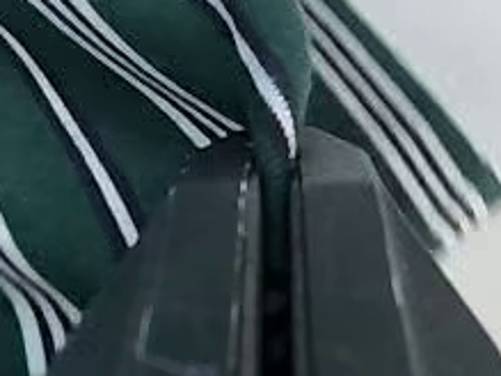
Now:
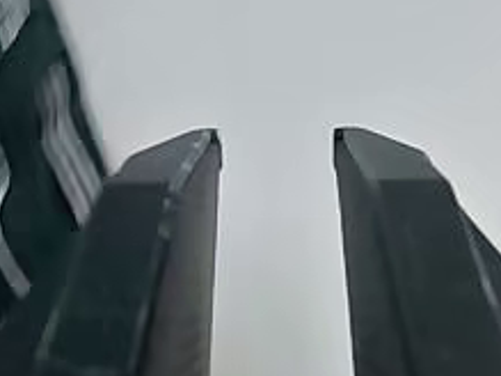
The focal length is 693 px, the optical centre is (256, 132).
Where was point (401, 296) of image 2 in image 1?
on the gripper
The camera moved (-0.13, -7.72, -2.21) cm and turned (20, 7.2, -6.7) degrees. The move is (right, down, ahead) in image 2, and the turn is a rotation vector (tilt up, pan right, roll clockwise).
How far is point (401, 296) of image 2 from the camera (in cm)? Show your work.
Same point in image 1: it moves with the camera, so can't triangulate
Estimated depth ≈ 6.4 cm
